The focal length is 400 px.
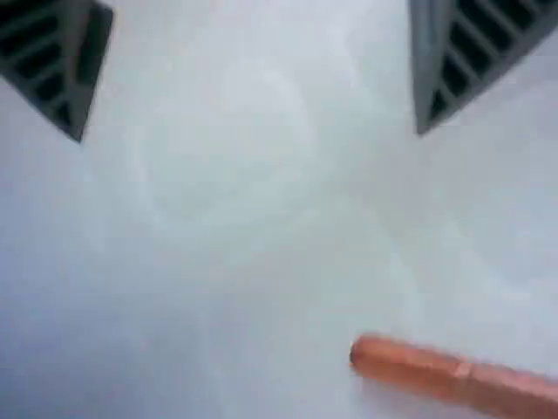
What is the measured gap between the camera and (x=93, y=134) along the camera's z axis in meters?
0.182

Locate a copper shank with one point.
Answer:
[436, 376]

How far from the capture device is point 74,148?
0.602 feet
